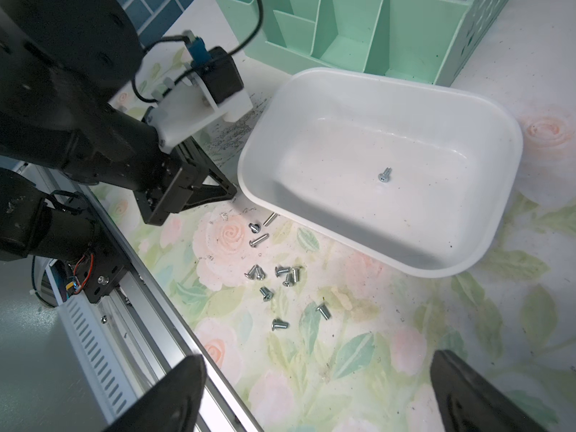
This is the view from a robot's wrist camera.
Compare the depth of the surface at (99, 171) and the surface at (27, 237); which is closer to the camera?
The surface at (99, 171).
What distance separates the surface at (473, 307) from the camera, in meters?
Approx. 0.21 m.
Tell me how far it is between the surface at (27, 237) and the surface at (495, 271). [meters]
Approx. 0.52 m.
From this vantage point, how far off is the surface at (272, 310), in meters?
Approx. 0.28 m.
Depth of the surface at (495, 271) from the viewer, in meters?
Approx. 0.21 m.
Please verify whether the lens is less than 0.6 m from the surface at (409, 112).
Yes.
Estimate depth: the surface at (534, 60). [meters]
Approx. 0.26 m.
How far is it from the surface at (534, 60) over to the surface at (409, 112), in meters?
Approx. 0.17 m.
